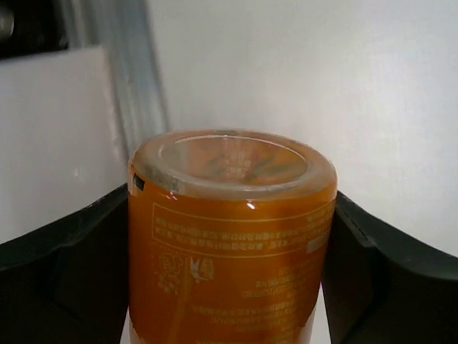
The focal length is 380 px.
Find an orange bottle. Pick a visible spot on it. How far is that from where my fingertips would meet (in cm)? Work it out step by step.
Where the fingertips would meet: at (229, 192), depth ≈ 14.9 cm
Orange bottle: at (231, 243), depth ≈ 9.7 cm
Forward = object depth − fingertip depth = 9.7 − 14.9 = -5.2 cm
Right of the fingertips ≈ 0.3 cm
Down from the fingertips ≈ 0.7 cm
Distance = √(forward² + right² + down²) = √((-5.2)² + 0.3² + 0.7²) = 5.3 cm
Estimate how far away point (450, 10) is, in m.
0.238
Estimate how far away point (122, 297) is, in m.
0.119
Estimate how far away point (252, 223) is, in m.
0.096
